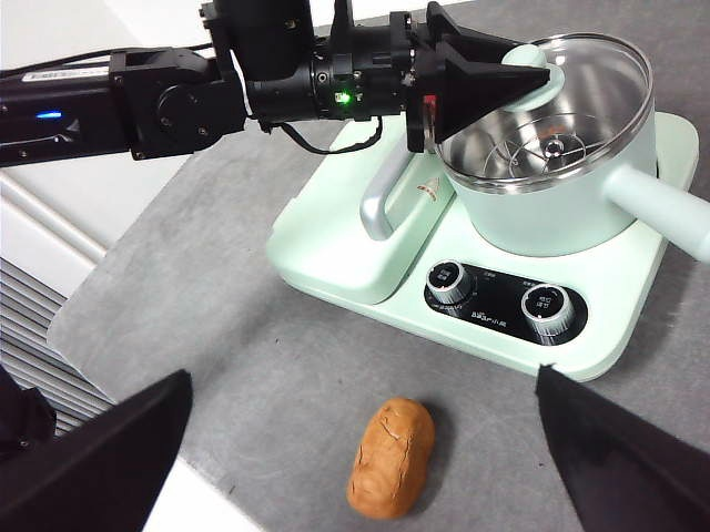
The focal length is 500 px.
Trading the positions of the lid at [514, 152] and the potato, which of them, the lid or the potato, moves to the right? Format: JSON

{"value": "the potato"}

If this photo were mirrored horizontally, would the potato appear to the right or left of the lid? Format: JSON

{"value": "right"}

